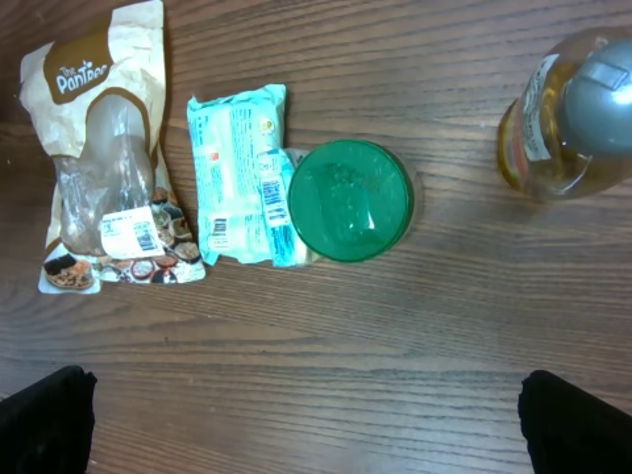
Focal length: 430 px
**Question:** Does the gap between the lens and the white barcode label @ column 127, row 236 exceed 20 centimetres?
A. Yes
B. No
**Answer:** A

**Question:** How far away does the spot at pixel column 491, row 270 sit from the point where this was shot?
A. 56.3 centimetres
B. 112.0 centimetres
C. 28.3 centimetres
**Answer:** C

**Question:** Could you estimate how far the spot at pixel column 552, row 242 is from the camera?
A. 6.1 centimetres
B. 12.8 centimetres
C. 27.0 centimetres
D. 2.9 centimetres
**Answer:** C

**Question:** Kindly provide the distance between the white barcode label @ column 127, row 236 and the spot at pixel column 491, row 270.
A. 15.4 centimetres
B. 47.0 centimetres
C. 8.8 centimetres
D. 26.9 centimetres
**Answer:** D

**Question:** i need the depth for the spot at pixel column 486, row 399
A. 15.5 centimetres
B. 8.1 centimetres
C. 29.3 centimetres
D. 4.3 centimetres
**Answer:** C

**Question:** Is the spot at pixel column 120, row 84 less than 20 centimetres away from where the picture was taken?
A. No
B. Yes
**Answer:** A

